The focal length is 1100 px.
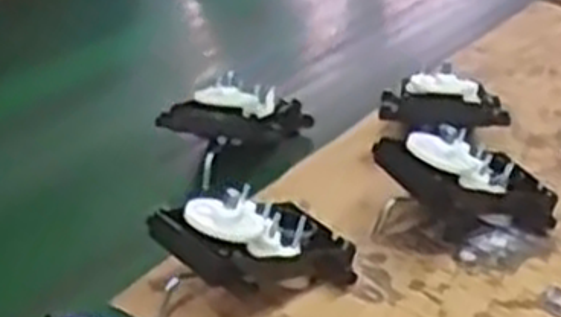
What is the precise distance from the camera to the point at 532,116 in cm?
78.1

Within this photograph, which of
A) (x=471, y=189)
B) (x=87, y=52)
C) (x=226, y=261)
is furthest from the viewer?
(x=87, y=52)

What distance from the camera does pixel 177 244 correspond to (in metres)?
0.578

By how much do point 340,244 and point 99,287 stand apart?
14.9 cm

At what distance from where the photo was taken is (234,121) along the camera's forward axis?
71.2 centimetres

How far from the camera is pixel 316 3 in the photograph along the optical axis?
147.5 cm

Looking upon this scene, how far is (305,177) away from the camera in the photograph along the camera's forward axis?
704mm

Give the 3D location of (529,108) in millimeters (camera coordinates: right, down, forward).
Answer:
(180, -36, 790)

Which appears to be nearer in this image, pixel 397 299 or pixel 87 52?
pixel 397 299

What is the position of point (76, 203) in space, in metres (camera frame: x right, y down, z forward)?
(-0.129, 0.028, 0.711)

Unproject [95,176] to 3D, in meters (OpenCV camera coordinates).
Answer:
(-0.121, 0.011, 0.729)

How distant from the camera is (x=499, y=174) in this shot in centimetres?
66.4

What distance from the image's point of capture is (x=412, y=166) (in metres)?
0.634

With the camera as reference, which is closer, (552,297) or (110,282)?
(552,297)

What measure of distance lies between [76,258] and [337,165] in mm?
173

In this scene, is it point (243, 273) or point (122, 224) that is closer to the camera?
point (243, 273)

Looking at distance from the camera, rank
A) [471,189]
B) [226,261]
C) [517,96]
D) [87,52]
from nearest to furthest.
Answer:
[226,261] → [471,189] → [517,96] → [87,52]

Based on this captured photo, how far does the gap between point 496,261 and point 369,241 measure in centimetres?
7.5

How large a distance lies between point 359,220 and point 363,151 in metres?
0.062

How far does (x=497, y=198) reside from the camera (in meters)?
0.645

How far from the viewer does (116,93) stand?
828 millimetres

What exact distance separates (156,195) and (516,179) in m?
0.234

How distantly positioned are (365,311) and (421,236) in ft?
0.261
